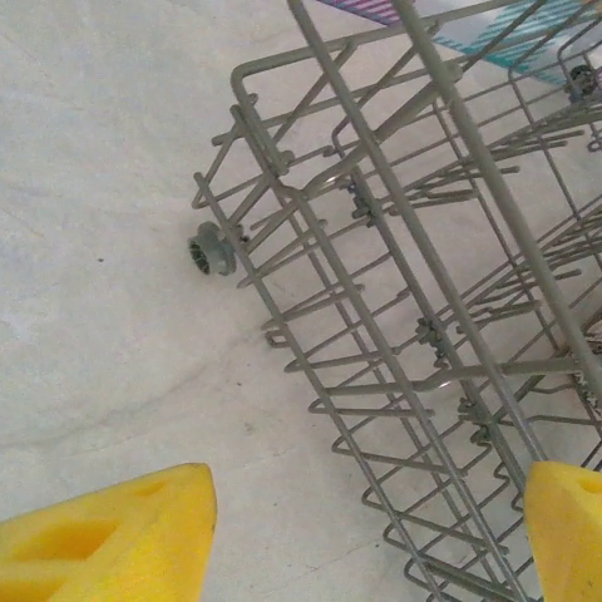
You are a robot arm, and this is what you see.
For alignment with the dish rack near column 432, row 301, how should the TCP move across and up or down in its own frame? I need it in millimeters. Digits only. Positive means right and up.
[+56, -109]

